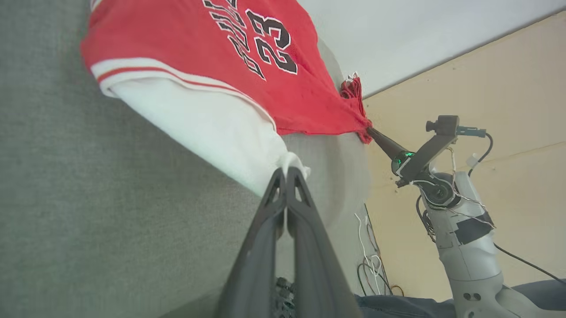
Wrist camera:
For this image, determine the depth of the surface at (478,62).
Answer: 95.0 centimeters.
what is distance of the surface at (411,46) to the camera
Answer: 97.1 centimeters.
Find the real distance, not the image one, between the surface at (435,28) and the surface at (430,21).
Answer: 6.5 centimeters.
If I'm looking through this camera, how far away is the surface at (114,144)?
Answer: 16.0 centimeters.
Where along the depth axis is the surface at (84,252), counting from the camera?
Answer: 13.4 centimeters.
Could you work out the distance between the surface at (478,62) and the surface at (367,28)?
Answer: 61.5 centimeters.
